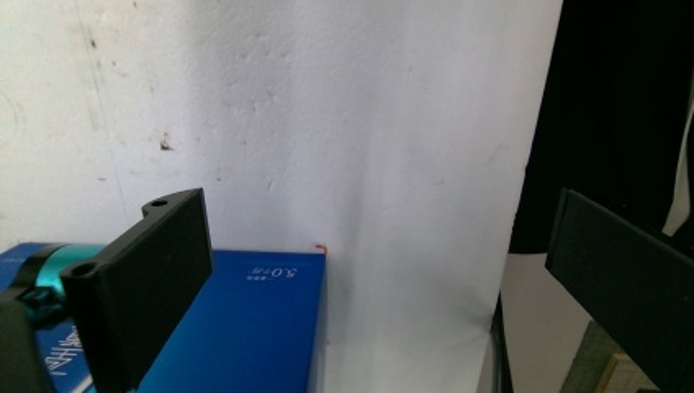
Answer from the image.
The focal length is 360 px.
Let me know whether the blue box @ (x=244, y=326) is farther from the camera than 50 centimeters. No
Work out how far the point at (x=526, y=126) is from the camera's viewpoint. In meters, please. Roughly 0.243 meters
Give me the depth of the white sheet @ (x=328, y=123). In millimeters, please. Roughly 244 millimeters
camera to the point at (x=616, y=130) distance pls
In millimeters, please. Roughly 298 millimeters
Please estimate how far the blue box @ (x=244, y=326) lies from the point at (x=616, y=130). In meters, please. Roughly 0.329 meters
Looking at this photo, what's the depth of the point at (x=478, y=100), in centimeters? Roughly 23.7 centimeters
